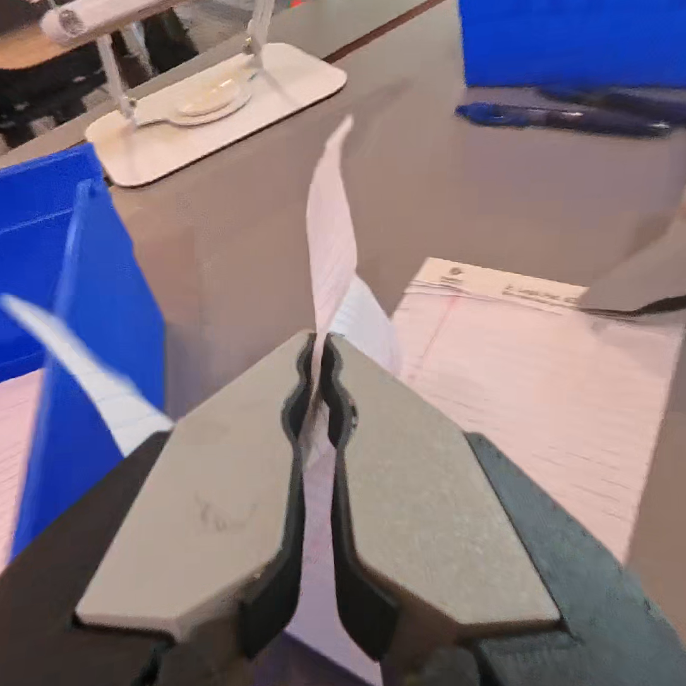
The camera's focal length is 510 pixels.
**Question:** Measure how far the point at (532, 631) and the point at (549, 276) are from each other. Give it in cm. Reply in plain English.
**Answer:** The segment joining the point at (532, 631) and the point at (549, 276) has a length of 24.1 centimeters.

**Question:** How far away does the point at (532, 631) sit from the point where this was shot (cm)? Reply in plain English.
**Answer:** The distance from the camera to the point at (532, 631) is 6.2 centimeters.

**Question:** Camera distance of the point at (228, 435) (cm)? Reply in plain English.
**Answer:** In camera coordinates, the point at (228, 435) has a depth of 9.2 centimeters.

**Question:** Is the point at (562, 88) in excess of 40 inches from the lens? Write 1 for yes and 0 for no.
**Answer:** 0

